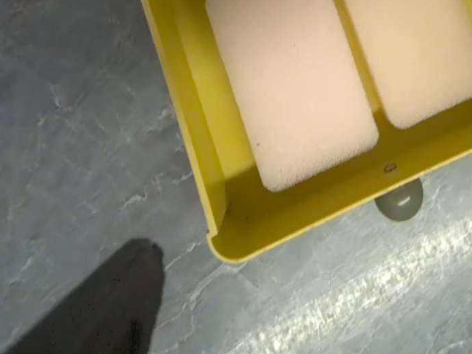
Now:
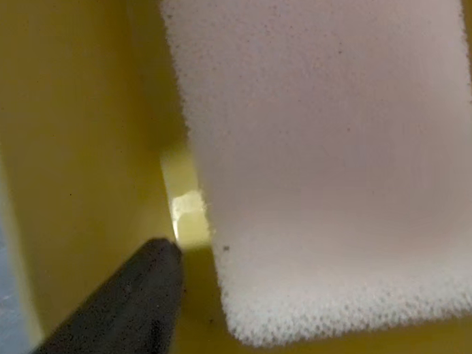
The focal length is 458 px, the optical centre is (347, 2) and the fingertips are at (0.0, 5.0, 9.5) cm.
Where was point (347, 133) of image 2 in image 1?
[304, 78]
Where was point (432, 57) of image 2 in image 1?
[332, 41]
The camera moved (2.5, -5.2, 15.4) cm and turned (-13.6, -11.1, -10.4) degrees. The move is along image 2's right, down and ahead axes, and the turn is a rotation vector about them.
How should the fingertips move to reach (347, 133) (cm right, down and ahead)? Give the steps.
Match in image 1: (304, 78)
Lens distortion: small
Without the rotation = (304, 78) rotated by (13.6, 11.1, 10.4) degrees = (390, -32)
Shift in y = -32 - 133 = -165 px
Pixels from centre = -32 - 2 = -34 px
Depth = (focal length * move down - pixels from centre * move ahead) / shift = (458 * (-5.2) - (-34) * 15.4) / (-165) = (-2381.6 - (-523.6)) / (-165) = -1858 / (-165) = 11.3 cm
Right of the camera ≈ 0.0 cm
Down from the camera ≈ 3.0 cm
From the fingertips = (right, down, depth) - fingertips = (0.0, 3.0, 11.3) - (0.0, 5.0, 9.5) = (0.0, -2.0, 1.8) cm
Between the fingers? no
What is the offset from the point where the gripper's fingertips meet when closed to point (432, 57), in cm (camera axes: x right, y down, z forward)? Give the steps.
Match in image 1: (332, 41)
Lens distortion: small
Without the rotation = (332, 41) rotated by (13.6, 11.1, 10.4) degrees = (425, -63)
Shift in y = -63 - 57 = -120 px
Pixels from centre = -63 - 2 = -65 px
Depth = (focal length * move down - pixels from centre * move ahead) / shift = (458 * (-5.2) - (-65) * 15.4) / (-120) = (-2381.6 - (-1001)) / (-120) = -1380.6 / (-120) = 11.5 cm
Right of the camera = (x - centre x) * depth / focal length = (432 - 347) * 11.5 / 458 = 2.1 cm
Down from the camera = (y - centre y) * depth / focal length = (57 - 2) * 11.5 / 458 = 1.4 cm
From the fingertips = (right, down, depth) - fingertips = (2.1, 1.4, 11.5) - (0.0, 5.0, 9.5) = (2.1, -3.6, 2.0) cm
Between the fingers? no
